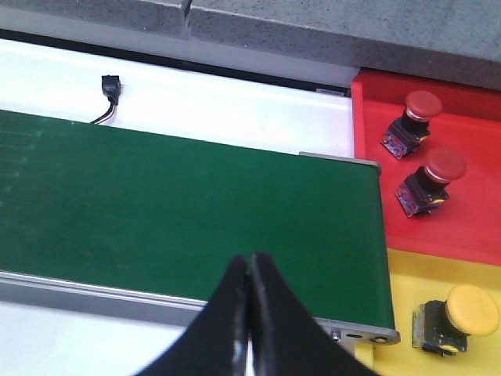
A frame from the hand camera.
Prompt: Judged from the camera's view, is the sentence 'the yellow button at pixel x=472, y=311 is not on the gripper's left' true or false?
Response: true

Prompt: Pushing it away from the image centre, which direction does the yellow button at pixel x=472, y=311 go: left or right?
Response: right

